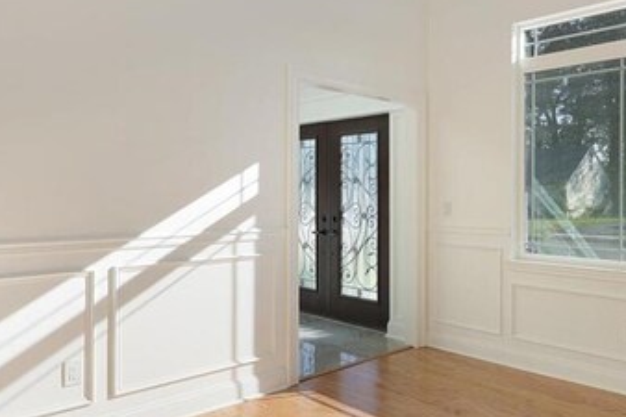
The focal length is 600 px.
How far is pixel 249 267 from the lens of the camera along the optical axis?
12.9 feet

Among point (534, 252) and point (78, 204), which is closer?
point (78, 204)

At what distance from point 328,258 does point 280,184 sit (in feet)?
8.23

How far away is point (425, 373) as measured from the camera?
4231mm

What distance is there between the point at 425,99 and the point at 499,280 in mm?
1645

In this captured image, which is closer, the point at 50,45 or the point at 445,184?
the point at 50,45

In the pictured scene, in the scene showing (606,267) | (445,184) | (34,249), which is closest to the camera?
(34,249)

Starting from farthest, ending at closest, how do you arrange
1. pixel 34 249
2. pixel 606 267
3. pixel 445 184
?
pixel 445 184, pixel 606 267, pixel 34 249

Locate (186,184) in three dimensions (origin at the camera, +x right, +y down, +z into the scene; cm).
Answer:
(-70, -14, 363)

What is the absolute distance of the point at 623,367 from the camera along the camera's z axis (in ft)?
11.8

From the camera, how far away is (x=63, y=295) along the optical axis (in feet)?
10.5

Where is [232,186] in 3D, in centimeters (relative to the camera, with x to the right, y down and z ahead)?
(-47, -14, 384)

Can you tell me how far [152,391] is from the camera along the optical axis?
11.5 ft

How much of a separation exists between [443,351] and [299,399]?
1.52 meters

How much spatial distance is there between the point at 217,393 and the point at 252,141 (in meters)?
1.56

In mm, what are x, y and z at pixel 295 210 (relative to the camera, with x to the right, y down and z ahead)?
(-98, 13, 4105)

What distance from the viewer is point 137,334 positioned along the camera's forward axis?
3.46 meters

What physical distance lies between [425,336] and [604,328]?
1639 millimetres

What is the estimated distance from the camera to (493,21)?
446 cm

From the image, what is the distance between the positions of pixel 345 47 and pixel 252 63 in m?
0.82

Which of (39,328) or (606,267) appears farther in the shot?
(606,267)

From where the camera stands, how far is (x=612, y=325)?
367 centimetres

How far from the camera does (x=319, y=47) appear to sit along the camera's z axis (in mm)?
4236
